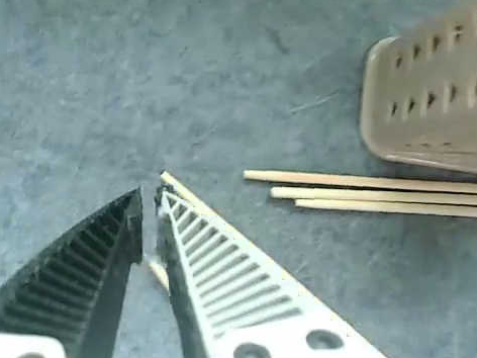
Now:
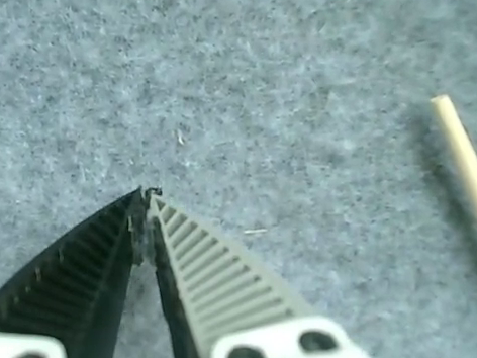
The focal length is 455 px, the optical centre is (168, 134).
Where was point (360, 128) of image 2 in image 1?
hidden
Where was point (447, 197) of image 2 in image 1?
[164, 294]
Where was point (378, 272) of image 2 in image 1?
[142, 342]
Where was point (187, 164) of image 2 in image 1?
hidden
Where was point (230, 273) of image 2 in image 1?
on the gripper
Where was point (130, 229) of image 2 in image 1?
on the gripper
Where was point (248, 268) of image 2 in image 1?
on the gripper
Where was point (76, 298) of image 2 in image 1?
on the gripper
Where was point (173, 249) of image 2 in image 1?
on the gripper
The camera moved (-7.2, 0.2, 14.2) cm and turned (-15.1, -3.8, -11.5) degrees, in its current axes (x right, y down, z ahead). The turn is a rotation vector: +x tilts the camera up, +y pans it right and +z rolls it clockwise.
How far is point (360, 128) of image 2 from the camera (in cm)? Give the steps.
In image 1: hidden, so can't triangulate
Depth ~ 12.3 cm
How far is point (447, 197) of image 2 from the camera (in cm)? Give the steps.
In image 1: (164, 294)
Lens distortion: small
Corrected for the turn = (164, 294) rotated by (15.1, 3.8, 11.5) degrees = (175, 168)
Shift in x = 175 - 447 = -272 px
Pixels from centre = 175 - 168 = 7 px
Depth = (focal length * move right - pixels from centre * move ahead) / shift = (455 * (-7.2) - 7 * 14.2) / (-272) = (-3276 - 99.4) / (-272) = -3375.4 / (-272) = 12.4 cm
